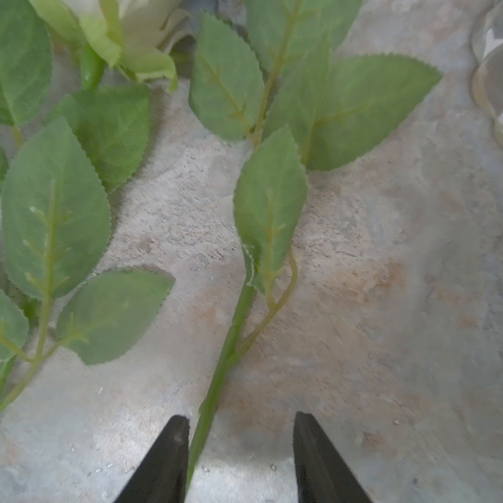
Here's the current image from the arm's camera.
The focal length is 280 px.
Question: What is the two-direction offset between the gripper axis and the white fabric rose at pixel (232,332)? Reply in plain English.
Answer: Move 0.01 m left and 0.01 m up.

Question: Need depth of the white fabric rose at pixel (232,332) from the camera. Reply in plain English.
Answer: It's about 0.12 m away.

